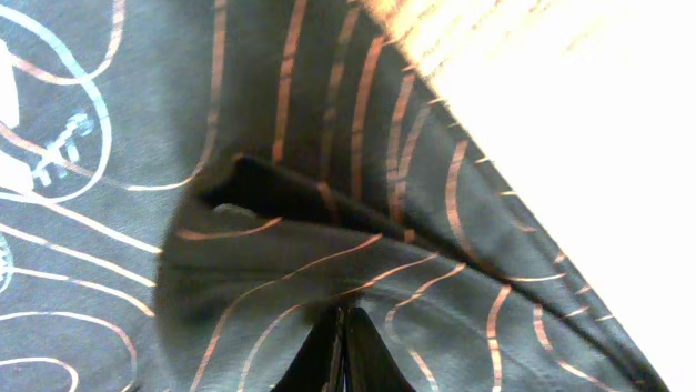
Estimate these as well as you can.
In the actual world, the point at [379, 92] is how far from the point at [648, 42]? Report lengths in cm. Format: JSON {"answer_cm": 5.4}
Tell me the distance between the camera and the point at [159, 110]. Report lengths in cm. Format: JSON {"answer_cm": 7.6}
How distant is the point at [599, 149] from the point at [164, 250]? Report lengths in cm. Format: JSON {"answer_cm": 10.7}
